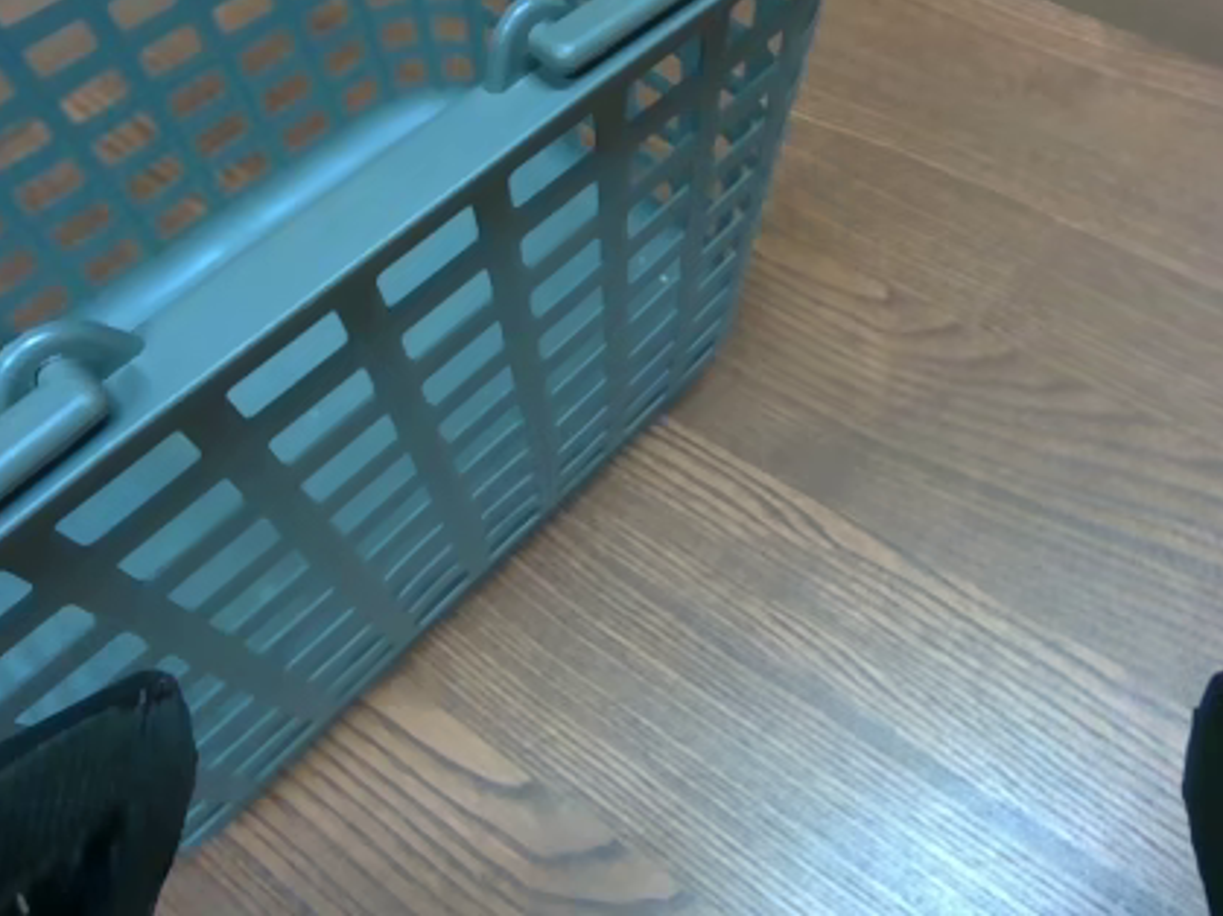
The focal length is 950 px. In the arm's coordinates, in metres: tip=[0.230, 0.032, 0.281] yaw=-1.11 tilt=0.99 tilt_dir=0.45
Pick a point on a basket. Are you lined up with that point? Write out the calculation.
Basket: at (255, 156)
Going straight down, the gripper lands at: (649, 887)
Offset right in the image: about -0.196 m
Offset up in the image: about 0.307 m
Image right, in the arm's axes = (cos(yaw), sin(yaw)) = (cos(-1.11), sin(-1.11)) = (0.445, -0.896)
Image up, in the arm's axes = (-sin(yaw), cos(yaw)) = (0.896, 0.445)
Move = offset right * image right + offset up * image up = -0.196 * (0.445, -0.896) + 0.307 * (0.896, 0.445) = (0.188, 0.312) m
New position = tip + move = (0.230, 0.032) + (0.188, 0.312) = (0.418, 0.344) m
Distance to move = sqrt(0.188^2 + 0.312^2) = 0.364 m
Lined up (within 0.02 m)? 0.364 >= 0.02, so no
